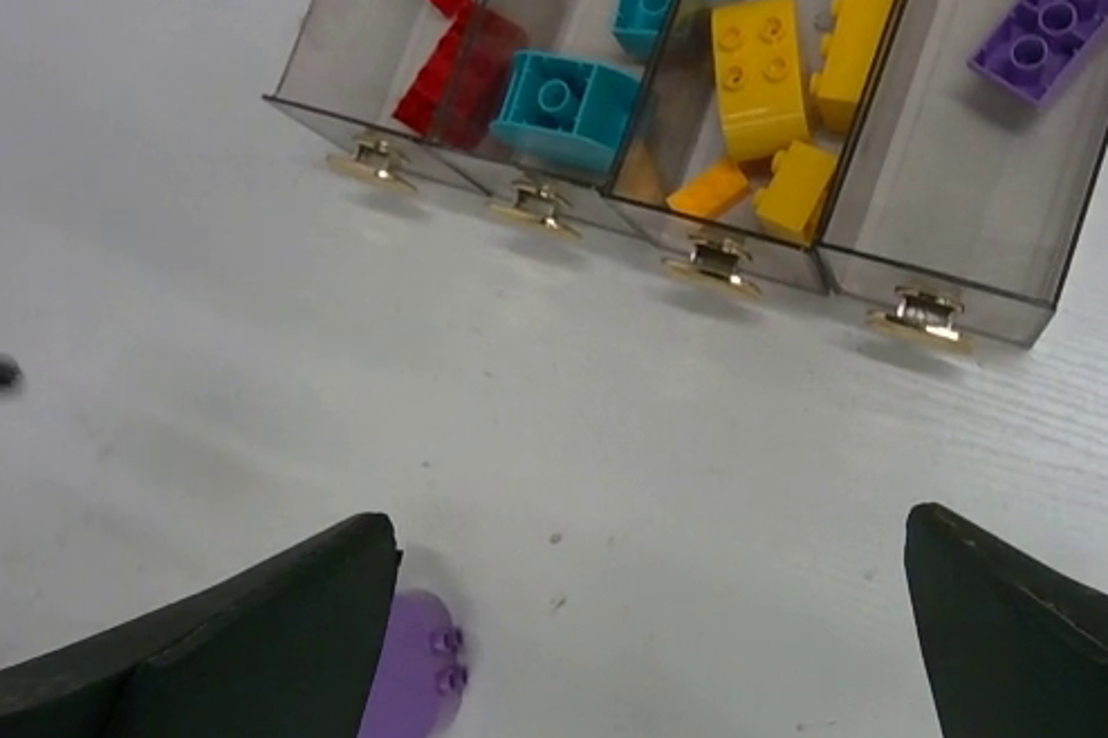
Query: How long is the yellow lego located at [752, 34] in reality?
Result: About 5.8 cm.
Query: What does the yellow lego located at [752, 34] measure across?
Result: About 3.1 cm.
Query: What is the distance between the camera and the purple brick located at [1046, 37]?
Result: About 32.1 cm.
Query: Distance of the yellow lego located at [752, 34] relative to the purple brick located at [1046, 37]?
Result: About 10.7 cm.
Query: distance camera the yellow lego located at [752, 34]
Result: About 33.1 cm.
